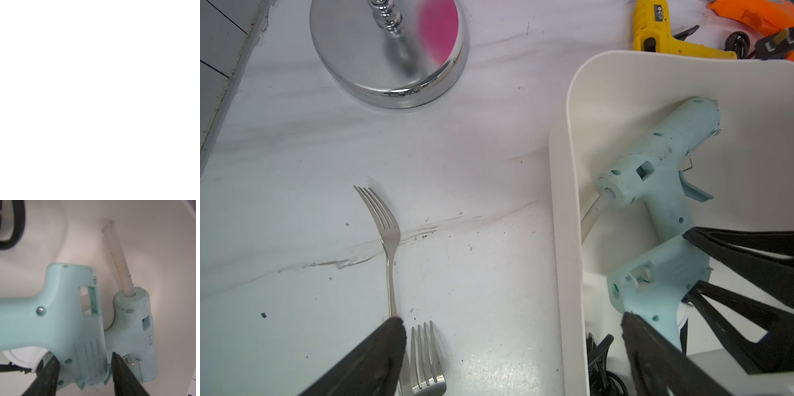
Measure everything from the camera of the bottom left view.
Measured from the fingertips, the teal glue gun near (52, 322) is 4.7 centimetres away.
